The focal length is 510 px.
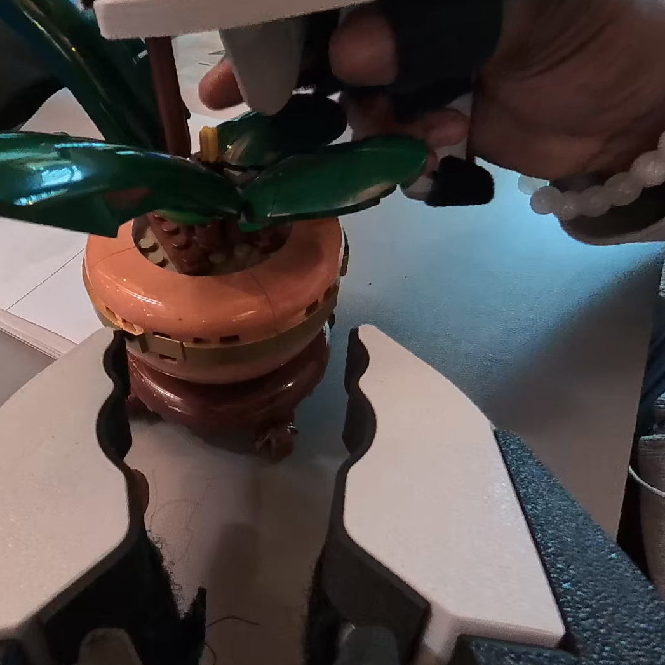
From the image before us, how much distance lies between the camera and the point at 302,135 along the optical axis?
0.14m

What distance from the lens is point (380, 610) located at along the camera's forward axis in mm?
69

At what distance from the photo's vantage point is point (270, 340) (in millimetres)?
127

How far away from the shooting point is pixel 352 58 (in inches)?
4.99

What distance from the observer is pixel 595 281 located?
10.29 inches

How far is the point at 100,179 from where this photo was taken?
0.08 metres

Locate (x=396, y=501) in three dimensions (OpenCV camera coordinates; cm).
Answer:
(0.9, 2.6, 7.9)

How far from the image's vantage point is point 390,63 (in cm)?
12.9

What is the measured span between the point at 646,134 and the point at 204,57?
1.099ft

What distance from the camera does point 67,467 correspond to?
2.98 inches

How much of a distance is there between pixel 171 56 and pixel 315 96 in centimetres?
4.7

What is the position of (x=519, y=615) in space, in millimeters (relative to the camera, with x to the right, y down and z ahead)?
(22, 35, 65)

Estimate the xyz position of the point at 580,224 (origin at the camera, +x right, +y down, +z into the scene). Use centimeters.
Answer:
(9.1, -4.0, 22.4)

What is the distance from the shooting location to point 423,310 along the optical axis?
0.24 metres
